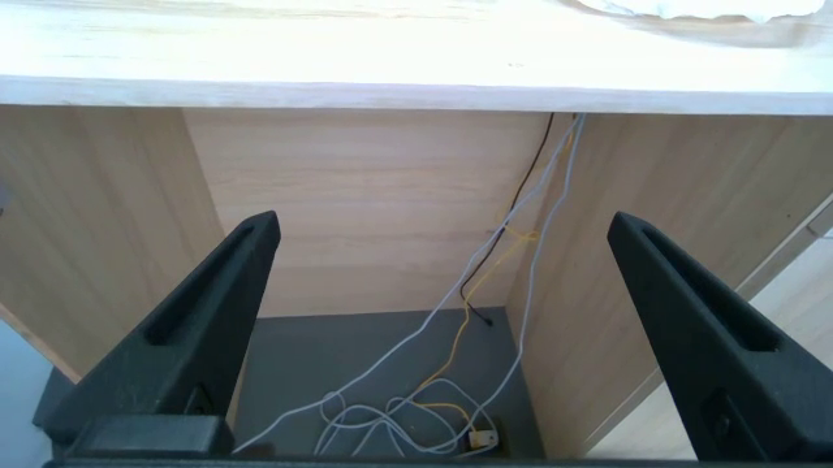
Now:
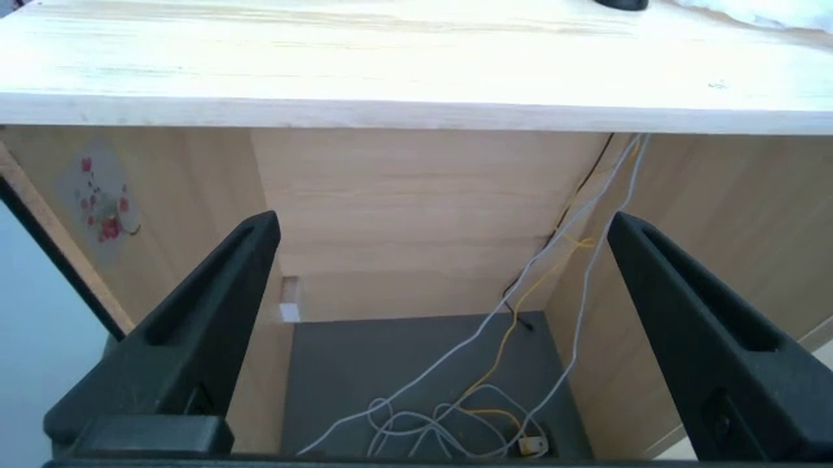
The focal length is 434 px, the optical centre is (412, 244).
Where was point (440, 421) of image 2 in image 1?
[391, 415]
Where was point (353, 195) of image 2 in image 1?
[296, 188]
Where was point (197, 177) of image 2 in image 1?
[103, 164]
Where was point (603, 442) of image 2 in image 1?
[551, 436]
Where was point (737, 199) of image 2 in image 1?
[652, 189]
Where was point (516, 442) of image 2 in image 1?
[465, 435]
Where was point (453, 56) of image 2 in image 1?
[266, 36]
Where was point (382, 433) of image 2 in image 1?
[332, 426]
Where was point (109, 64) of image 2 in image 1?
out of view
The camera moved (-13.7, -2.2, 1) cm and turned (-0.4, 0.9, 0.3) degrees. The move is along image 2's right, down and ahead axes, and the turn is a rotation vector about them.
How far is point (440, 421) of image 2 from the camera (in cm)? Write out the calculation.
Same point in image 1: (391, 415)
Lens distortion: small
With the camera's turn undone = (391, 415) rotated by (0.4, -0.9, -0.3) degrees = (385, 412)
Shift in x = 385 - 440 = -55 px
Pixels from centre = 385 - 412 = -27 px
Depth = (focal length × move right - pixels from centre × move ahead) / shift = (434 × (-13.7) - (-27) × 1) / (-55) = (-5945.8 - (-27)) / (-55) = -5918.8 / (-55) = 107.6 cm
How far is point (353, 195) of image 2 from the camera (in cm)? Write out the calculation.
Same point in image 1: (296, 188)
Lens distortion: small
With the camera's turn undone = (296, 188) rotated by (0.4, -0.9, -0.3) degrees = (288, 185)
Shift in x = 288 - 353 = -65 px
Pixels from centre = 288 - 412 = -124 px
Depth = (focal length × move right - pixels from centre × move ahead) / shift = (434 × (-13.7) - (-124) × 1) / (-65) = (-5945.8 - (-124)) / (-65) = -5821.8 / (-65) = 89.6 cm
